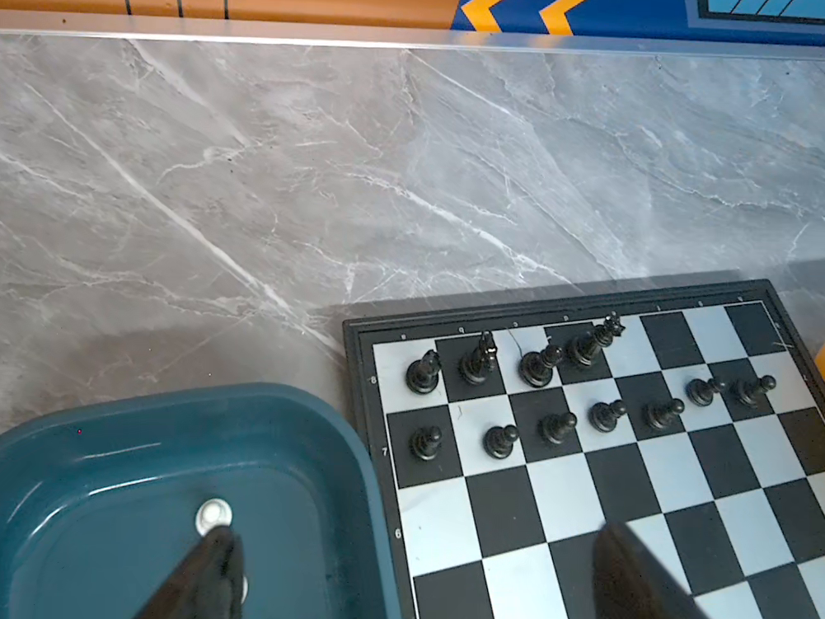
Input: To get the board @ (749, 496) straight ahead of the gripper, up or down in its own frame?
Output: down
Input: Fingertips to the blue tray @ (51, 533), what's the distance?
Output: 23.1 cm
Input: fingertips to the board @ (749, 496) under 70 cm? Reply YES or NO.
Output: YES
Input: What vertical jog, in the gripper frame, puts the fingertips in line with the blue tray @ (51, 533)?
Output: 13.0 cm down
